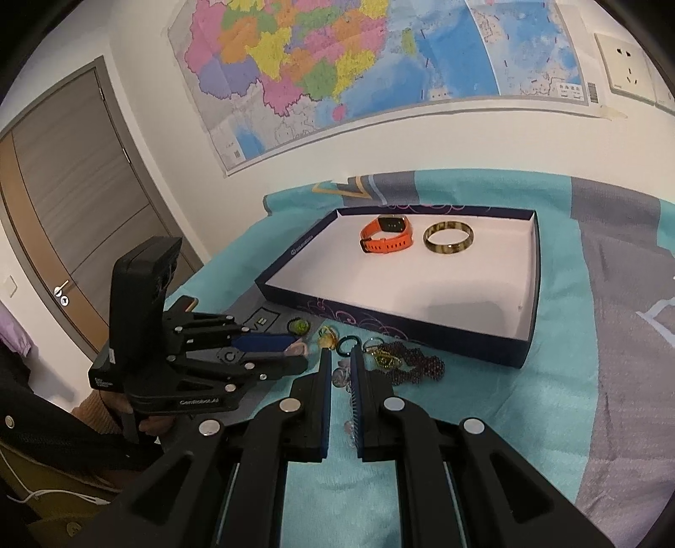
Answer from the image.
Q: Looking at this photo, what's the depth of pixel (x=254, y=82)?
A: Approx. 415mm
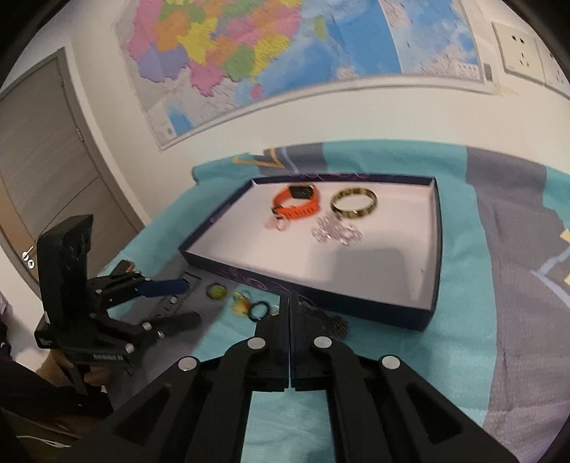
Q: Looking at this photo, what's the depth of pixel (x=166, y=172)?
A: Approx. 752mm
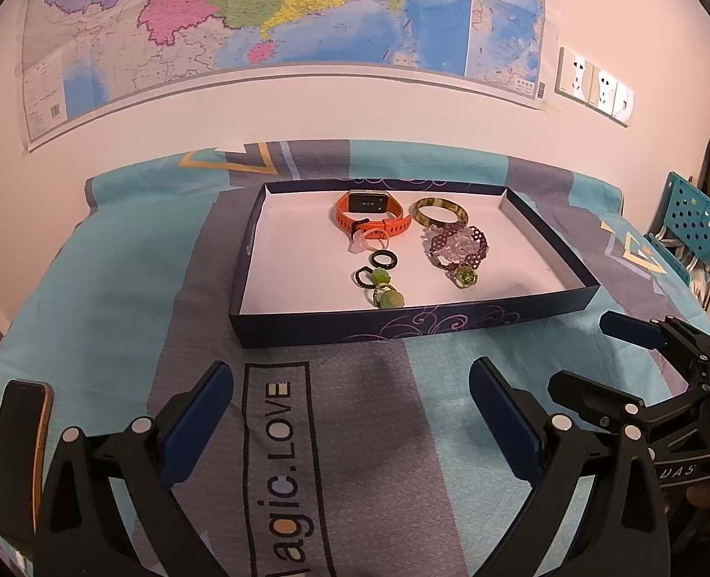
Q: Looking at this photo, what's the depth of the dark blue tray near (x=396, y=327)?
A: Approx. 181mm
